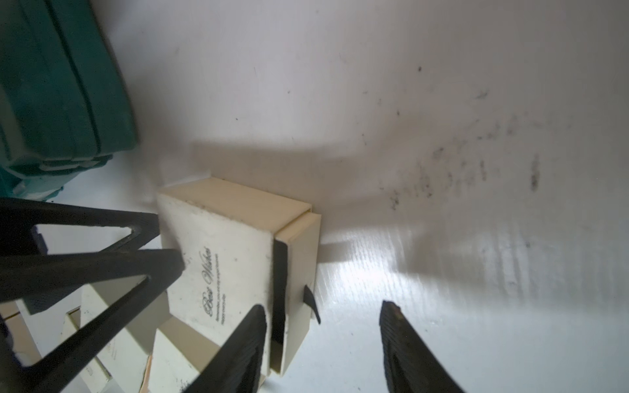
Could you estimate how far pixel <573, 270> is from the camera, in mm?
about 84 mm
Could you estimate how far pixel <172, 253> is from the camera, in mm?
about 124 mm
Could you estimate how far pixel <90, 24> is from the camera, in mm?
about 142 mm
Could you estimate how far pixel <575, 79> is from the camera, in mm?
about 72 mm
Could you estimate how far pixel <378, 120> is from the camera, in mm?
about 97 mm
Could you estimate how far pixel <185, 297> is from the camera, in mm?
about 134 mm
